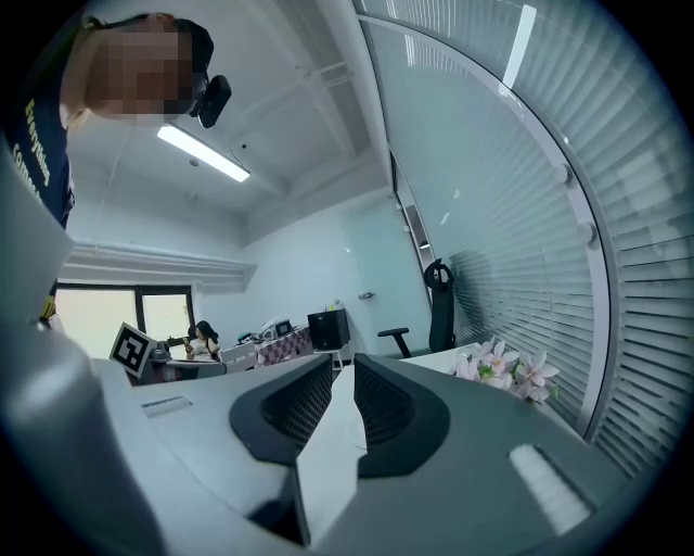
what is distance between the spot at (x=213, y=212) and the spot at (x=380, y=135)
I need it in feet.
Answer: Around 10.9 feet
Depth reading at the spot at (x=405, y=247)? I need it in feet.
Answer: Around 7.0 feet
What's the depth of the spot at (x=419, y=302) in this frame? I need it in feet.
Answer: Around 6.7 feet
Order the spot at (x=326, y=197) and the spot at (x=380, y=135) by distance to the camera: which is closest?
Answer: The spot at (x=380, y=135)
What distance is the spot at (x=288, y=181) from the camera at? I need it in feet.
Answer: Around 9.6 feet
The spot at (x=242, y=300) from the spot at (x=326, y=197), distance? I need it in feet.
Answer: Around 8.7 feet
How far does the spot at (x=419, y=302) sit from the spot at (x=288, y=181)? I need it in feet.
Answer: Around 10.6 feet
